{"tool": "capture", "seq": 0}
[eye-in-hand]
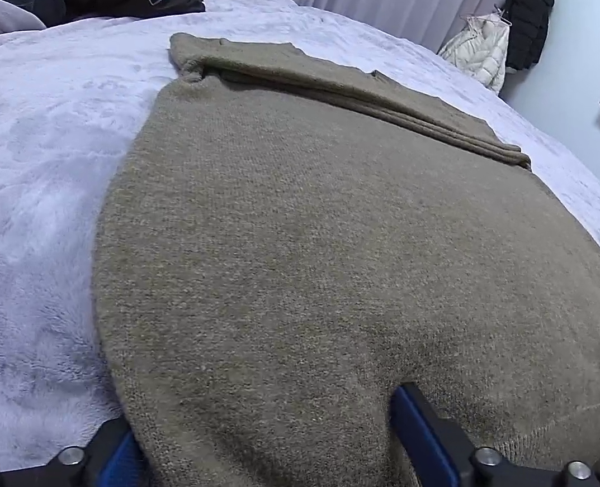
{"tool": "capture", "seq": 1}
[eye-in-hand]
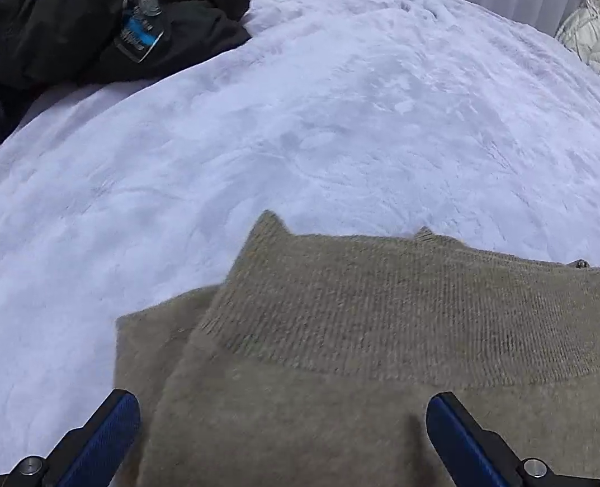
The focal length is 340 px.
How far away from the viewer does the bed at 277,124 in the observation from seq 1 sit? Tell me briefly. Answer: Around 24.2 centimeters.
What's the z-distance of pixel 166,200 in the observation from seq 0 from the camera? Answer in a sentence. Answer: The depth is 11.8 centimeters.
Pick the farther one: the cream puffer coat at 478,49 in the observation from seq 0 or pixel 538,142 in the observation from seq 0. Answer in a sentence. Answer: It's the cream puffer coat at 478,49 in the observation from seq 0.
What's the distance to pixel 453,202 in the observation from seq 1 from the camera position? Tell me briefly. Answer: Close to 20.2 centimeters.
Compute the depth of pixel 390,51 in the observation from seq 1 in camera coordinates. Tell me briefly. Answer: 35.6 centimeters, roughly.
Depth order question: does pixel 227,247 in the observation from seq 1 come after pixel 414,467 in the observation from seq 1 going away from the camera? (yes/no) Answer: Yes.
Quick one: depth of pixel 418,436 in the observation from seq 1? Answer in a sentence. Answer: I'd say 11.3 centimeters.
